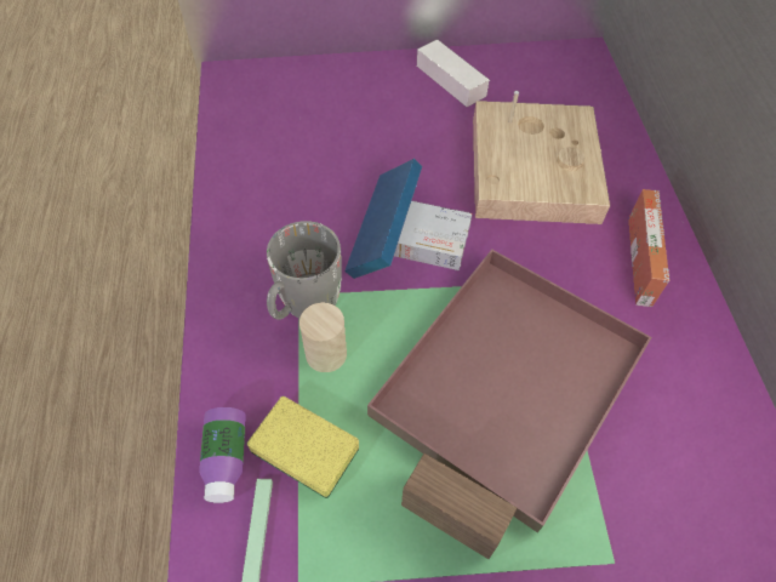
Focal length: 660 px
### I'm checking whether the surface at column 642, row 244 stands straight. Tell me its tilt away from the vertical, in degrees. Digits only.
1

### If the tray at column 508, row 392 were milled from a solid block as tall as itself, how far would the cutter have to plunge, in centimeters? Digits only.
2.7

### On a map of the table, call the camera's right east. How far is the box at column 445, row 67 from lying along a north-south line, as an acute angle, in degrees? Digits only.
39

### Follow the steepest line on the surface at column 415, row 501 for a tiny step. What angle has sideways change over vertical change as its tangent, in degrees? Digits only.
1

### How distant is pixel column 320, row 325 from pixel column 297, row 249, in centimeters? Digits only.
13.4

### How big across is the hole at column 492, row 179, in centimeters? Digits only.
1.8

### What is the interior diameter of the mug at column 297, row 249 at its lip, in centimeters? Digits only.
8.1

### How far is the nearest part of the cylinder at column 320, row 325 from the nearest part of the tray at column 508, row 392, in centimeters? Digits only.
6.5

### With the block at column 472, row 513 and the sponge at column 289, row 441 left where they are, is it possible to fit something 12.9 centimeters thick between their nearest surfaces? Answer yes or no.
No.

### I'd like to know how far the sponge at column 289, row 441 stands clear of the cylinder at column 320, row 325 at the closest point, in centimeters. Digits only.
5.6

